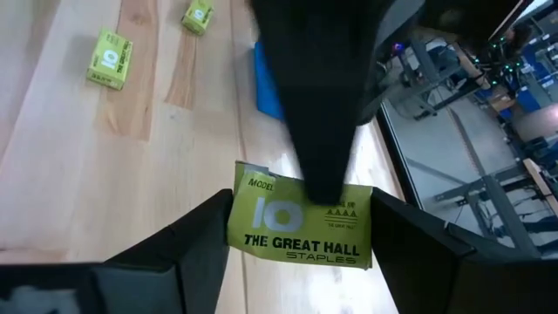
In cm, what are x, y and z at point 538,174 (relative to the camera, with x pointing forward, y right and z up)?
(228.8, 212.9, -14.0)

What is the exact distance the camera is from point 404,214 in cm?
8.1

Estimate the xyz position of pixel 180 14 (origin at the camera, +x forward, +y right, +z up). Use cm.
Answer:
(35.0, -12.0, 17.7)

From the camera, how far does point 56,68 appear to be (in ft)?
0.735

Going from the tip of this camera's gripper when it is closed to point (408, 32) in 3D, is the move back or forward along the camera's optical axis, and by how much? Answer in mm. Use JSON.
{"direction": "forward", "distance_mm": 19}

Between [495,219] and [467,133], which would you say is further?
[467,133]

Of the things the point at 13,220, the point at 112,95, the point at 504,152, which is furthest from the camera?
the point at 504,152

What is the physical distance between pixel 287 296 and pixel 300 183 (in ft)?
0.682

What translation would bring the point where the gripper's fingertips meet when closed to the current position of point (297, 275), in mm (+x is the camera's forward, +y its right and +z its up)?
(179, 10, -102)

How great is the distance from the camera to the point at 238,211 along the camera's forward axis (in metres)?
0.096

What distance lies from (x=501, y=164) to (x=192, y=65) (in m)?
4.706

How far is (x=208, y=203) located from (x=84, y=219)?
0.153 meters

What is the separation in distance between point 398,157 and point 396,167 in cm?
2.2

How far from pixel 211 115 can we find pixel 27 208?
0.576ft

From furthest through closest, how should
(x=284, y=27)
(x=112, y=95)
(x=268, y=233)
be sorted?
(x=112, y=95)
(x=268, y=233)
(x=284, y=27)

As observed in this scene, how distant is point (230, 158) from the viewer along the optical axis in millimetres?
299

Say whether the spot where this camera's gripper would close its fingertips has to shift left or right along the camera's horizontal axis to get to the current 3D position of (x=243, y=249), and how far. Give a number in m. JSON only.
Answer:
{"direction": "left", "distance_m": 0.022}

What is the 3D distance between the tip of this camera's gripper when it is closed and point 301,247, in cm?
1.8

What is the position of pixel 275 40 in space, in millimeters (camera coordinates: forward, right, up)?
(65, 0, 27)

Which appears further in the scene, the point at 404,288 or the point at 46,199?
the point at 46,199

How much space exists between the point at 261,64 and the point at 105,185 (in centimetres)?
25.1

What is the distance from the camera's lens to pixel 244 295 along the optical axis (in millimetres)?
242

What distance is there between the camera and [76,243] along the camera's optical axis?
18.3 centimetres

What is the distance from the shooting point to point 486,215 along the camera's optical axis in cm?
261.5

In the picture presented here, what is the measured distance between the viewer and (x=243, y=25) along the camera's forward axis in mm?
430

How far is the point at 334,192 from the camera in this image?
0.089 m

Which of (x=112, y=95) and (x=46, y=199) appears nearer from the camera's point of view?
(x=46, y=199)
